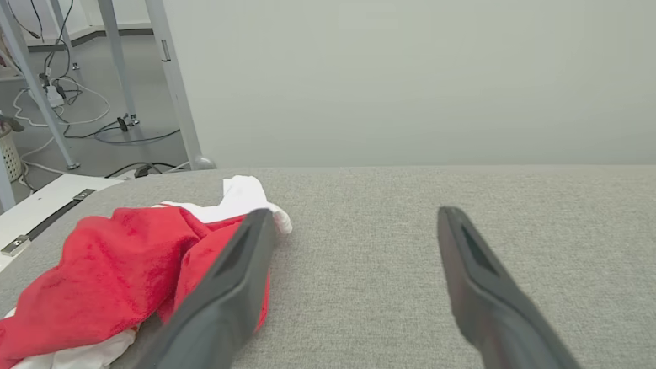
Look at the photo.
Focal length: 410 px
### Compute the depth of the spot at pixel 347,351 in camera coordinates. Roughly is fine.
about 26cm

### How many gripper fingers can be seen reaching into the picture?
There are two gripper fingers in view.

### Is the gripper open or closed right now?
It is open.

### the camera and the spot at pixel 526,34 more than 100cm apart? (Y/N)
N

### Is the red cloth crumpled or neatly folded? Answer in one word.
Crumpled

